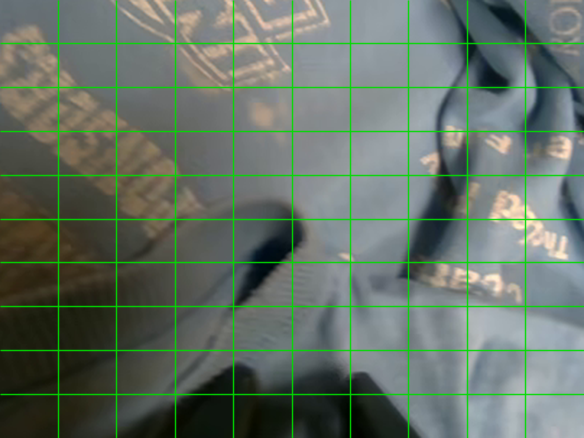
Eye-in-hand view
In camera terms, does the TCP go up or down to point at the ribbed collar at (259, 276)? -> up
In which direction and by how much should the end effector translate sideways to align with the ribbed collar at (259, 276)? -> left by 0.4 inches
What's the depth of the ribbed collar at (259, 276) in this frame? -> 4.1 inches
